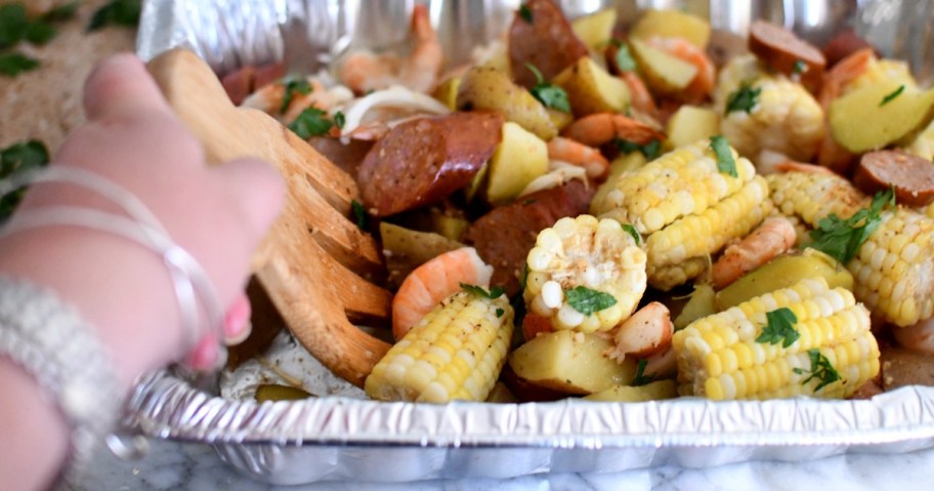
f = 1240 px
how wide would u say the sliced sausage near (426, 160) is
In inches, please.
around 1.4 in
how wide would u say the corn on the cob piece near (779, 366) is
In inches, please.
around 1.6 in
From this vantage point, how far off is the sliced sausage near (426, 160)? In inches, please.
around 20.8 in
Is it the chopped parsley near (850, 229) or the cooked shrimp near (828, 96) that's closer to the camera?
the chopped parsley
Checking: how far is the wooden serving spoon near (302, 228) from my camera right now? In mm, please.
around 479 mm
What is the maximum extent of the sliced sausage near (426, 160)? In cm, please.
around 6.9 cm
